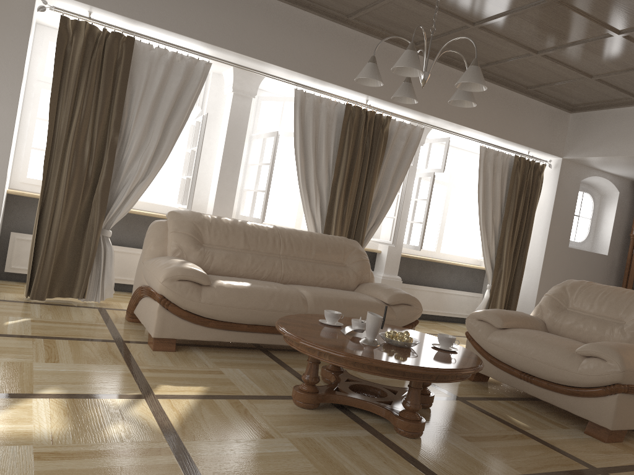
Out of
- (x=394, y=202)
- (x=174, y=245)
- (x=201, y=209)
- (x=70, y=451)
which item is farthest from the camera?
(x=394, y=202)

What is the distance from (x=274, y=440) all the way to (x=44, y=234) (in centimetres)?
283

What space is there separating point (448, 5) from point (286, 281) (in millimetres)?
2588

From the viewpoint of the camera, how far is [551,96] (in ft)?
20.8

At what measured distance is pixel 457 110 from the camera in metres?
5.90

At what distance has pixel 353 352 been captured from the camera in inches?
103

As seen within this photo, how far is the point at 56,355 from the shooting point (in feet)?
9.93

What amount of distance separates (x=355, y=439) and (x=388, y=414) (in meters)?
0.31

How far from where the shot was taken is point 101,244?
452 centimetres

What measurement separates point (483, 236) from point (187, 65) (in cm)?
386

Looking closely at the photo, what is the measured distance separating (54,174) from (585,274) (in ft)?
20.8

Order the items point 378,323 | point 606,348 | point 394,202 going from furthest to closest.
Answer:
1. point 394,202
2. point 606,348
3. point 378,323

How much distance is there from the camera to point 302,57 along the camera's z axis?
5003mm

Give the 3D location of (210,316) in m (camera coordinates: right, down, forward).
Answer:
(-0.69, 0.52, 3.59)

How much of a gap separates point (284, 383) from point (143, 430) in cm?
112

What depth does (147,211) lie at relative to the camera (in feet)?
17.7

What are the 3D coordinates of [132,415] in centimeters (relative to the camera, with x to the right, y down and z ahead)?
(-80, 78, 239)

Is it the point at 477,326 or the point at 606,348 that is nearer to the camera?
the point at 606,348

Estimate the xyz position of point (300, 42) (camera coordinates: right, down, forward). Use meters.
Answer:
(-0.15, -1.77, 4.98)

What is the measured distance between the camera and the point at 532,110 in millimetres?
6414

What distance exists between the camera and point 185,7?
4482 millimetres

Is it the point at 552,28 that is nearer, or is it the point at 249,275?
the point at 249,275

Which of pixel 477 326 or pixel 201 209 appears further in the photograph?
pixel 201 209
